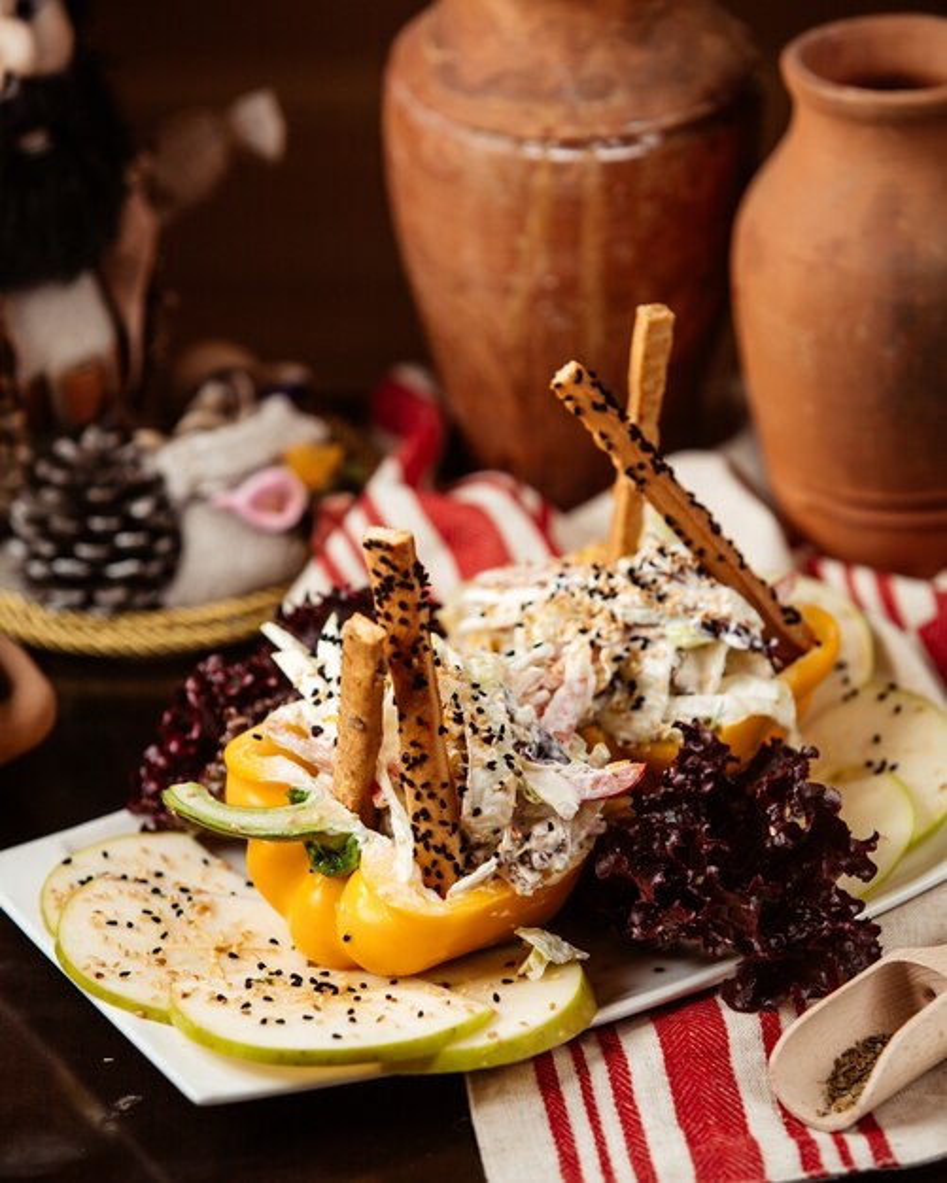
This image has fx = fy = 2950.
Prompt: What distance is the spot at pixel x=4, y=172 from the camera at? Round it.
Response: ~93 centimetres

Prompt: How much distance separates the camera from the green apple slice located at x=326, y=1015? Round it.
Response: ~71 centimetres

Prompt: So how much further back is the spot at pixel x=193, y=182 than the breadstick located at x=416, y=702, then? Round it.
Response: ~32 centimetres

